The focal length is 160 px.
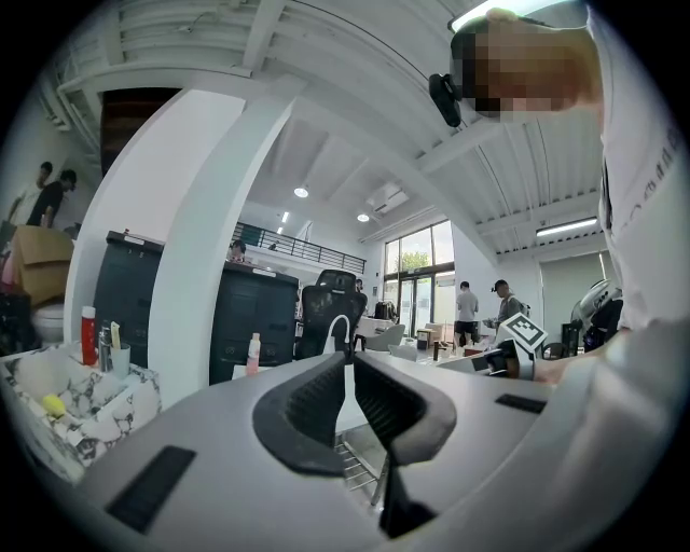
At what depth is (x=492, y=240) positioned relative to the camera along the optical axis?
2.804 metres

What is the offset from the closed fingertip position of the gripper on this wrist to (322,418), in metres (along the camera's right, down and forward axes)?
(-0.020, 0.029, -0.036)

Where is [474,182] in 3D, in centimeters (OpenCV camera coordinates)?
(172.9, -120.9, 164.2)

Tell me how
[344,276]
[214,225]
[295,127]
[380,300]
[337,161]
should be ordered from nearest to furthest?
[214,225] → [344,276] → [295,127] → [337,161] → [380,300]

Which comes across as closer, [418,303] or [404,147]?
[404,147]

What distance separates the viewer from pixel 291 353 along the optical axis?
93.5 centimetres

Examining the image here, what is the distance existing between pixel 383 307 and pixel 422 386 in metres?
6.259

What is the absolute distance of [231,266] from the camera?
29.03 inches

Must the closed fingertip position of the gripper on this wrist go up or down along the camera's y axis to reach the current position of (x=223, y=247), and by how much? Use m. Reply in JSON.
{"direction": "up", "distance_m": 0.172}

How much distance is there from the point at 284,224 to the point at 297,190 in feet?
4.458

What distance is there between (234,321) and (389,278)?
6.184 metres

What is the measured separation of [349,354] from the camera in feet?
4.032

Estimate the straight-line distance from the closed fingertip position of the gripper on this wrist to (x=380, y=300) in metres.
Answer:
6.536

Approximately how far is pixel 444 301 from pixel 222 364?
5410mm

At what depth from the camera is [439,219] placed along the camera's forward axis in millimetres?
4970

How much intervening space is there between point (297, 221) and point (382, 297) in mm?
4511

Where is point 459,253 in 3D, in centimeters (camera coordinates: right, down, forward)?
(341.0, -58.8, 419.9)

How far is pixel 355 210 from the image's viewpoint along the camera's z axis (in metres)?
6.257

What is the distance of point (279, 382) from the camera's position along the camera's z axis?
2.55 inches

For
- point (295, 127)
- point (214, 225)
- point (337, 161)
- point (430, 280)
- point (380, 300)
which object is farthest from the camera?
point (380, 300)

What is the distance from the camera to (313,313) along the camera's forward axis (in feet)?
3.883

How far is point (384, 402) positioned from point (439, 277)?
5691 mm

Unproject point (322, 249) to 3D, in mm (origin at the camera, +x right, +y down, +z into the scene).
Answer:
(-837, -946, 6260)

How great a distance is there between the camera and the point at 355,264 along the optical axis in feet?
22.616

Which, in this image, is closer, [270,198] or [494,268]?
[494,268]

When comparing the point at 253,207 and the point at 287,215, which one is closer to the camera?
the point at 253,207

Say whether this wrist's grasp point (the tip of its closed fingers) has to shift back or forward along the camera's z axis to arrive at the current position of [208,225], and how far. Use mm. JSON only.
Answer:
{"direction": "forward", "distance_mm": 396}
